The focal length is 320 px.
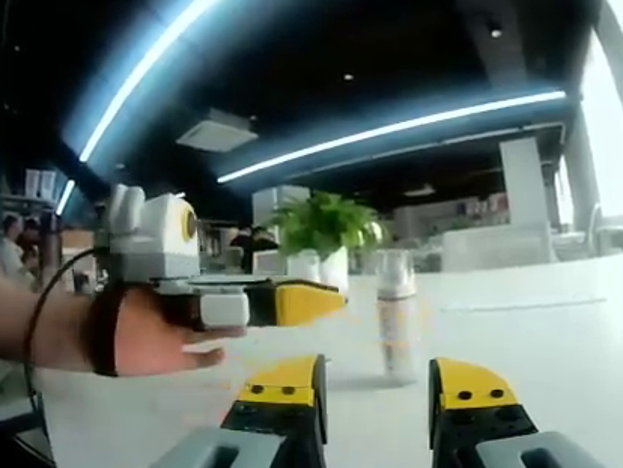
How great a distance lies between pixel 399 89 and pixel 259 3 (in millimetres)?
1857

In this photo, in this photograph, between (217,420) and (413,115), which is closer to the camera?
(217,420)

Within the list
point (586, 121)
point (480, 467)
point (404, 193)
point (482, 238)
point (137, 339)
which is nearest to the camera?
point (480, 467)

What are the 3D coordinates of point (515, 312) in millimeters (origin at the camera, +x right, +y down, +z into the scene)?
(306, 129, 411)

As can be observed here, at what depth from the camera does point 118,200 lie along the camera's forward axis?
212 millimetres

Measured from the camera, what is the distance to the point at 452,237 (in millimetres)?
1227

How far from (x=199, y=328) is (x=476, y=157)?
550.8 centimetres

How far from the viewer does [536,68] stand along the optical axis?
249.1 centimetres

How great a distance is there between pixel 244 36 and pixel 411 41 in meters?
1.53

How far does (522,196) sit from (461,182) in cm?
110.8

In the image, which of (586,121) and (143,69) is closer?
(143,69)

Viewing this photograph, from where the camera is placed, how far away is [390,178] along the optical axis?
5414 millimetres

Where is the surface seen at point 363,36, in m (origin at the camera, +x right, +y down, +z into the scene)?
(0.379, -1.745, 2.430)

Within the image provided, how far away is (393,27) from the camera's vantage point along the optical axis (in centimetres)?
228.4

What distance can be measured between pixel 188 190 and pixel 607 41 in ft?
20.44

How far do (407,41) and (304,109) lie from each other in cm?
151.9

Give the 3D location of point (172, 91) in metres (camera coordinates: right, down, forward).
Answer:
(-1.651, -1.516, 3.107)

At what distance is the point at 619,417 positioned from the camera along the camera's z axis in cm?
9.9

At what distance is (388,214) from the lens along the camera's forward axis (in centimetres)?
535.3

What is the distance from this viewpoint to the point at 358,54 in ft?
8.81

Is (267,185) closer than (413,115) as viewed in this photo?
No

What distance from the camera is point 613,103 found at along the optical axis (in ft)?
5.61

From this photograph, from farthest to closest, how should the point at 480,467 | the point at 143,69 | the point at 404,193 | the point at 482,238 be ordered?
the point at 404,193, the point at 143,69, the point at 482,238, the point at 480,467
